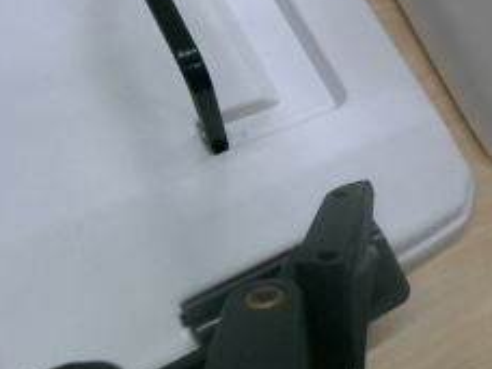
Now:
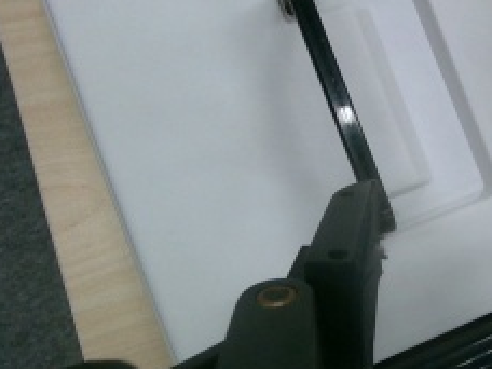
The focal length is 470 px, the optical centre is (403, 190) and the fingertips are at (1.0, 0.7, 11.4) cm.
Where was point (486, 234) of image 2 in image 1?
[341, 144]
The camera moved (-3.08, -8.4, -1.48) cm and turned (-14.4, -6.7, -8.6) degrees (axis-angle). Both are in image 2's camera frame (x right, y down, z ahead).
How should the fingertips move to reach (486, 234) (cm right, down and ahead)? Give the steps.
Match in image 1: (341, 144)
Lens distortion: small
Without the rotation = (341, 144) rotated by (14.4, 6.7, 8.6) degrees = (412, 15)
Disparity in y = 15 − 234 = -219 px
Pixels from centre = 15 − 190 = -175 px
Depth = (focal length × move down − pixels from centre × move ahead) ÷ disparity = (470 × (-8.4) − (-175) × (-1.48)) ÷ (-219) = (-3948 − 259) ÷ (-219) = -4207 ÷ (-219) = 19.2 cm
Right of the camera = (x − centre x) × depth ÷ focal length = (486 − 403) × 19.2 ÷ 470 = 3.4 cm
Down from the camera = (y − centre y) × depth ÷ focal length = (234 − 190) × 19.2 ÷ 470 = 1.8 cm
From the fingertips = (right, down, depth) − fingertips = (3.4, 1.8, 19.2) − (1.0, 0.7, 11.4) = (2.4, 1.1, 7.8) cm
Between the fingers? no
